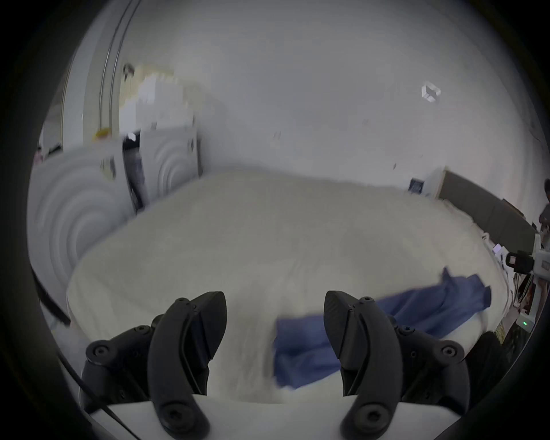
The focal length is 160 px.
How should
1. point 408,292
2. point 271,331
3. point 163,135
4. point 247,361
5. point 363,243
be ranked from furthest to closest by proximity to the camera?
1. point 163,135
2. point 363,243
3. point 408,292
4. point 271,331
5. point 247,361

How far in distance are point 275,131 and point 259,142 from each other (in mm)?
140

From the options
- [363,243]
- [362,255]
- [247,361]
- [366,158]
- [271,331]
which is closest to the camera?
[247,361]

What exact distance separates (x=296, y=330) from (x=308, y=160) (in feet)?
3.74

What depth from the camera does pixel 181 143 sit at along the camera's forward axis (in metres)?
0.86

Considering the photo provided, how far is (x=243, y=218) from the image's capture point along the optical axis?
53.0cm

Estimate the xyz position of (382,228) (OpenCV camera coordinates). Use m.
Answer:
(0.400, 0.030, 0.525)

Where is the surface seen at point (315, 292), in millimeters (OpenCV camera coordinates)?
(81, 146, 304)

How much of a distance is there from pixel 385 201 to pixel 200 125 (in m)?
1.43

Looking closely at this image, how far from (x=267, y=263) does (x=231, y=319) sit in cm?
15.5

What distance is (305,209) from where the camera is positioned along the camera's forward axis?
2.019ft

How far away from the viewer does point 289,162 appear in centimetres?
117.4

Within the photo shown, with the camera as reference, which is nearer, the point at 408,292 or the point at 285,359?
the point at 285,359

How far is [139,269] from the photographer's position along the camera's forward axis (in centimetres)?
29.8

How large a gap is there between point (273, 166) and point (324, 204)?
67.5 cm

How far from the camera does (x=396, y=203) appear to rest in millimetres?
786

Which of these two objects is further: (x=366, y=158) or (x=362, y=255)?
(x=366, y=158)

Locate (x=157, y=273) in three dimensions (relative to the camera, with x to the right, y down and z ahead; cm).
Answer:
(-27.4, 12.3, 30.3)

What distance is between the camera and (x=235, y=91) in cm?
93.9

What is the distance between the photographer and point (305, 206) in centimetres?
63.7

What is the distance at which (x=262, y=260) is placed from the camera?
1.232ft

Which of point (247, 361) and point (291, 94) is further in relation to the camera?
point (291, 94)

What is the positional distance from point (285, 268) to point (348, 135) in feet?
3.67
